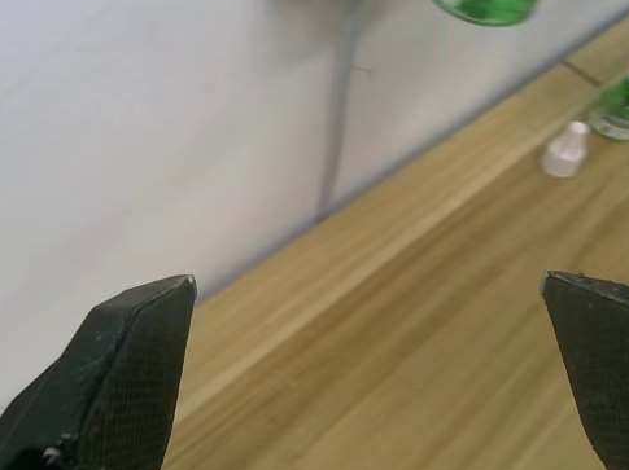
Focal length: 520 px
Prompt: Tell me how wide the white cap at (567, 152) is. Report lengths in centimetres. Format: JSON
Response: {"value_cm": 2.7}

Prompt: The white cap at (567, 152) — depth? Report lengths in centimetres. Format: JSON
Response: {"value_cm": 38.7}

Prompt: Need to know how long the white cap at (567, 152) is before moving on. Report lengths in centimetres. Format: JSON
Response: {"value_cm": 4.3}

